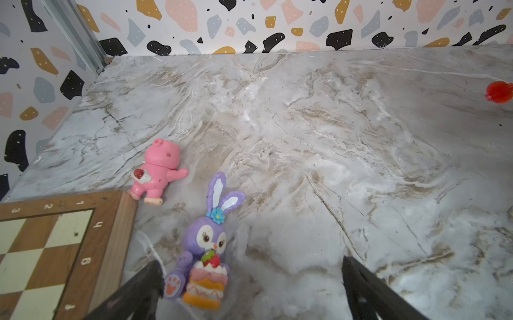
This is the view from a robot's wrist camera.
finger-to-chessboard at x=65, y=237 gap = 6.2 in
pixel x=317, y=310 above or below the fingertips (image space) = below
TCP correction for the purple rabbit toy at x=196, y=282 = left by 1.5 in / down by 1.2 in
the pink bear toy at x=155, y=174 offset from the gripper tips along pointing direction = 3.8 in
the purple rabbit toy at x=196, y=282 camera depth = 4.7 in
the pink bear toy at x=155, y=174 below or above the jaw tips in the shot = above
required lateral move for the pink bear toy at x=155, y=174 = left
